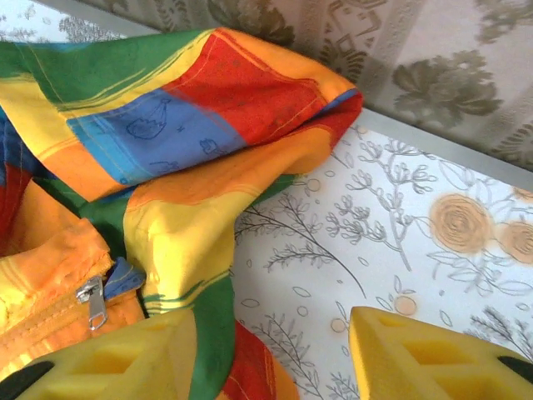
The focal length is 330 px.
To grasp the zipper slider, the jaws have to slide left.
Depth-wise, along the approach, the zipper slider lies in front of the fingers by 0.05 metres.
